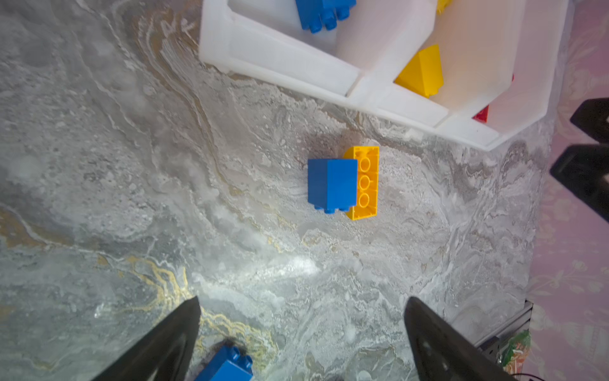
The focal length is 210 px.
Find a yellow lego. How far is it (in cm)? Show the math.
Pixel: (366, 155)
Endpoints: (361, 146), (361, 218)
Apparent span = 218 - 146 = 72 px
Actual span ~ 6.5 cm
Depth = focal length * actual span / apparent span = 210 * 6.5 / 72 = 19.0 cm
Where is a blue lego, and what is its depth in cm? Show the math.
Pixel: (333, 173)
Endpoints: (308, 186), (357, 186)
Apparent span = 357 - 308 = 49 px
Actual span ~ 4.3 cm
Depth = focal length * actual span / apparent span = 210 * 4.3 / 49 = 18.4 cm
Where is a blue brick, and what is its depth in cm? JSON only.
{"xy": [229, 367], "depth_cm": 16.8}
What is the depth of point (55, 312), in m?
0.127
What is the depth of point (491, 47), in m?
0.191
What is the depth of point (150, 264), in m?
0.147
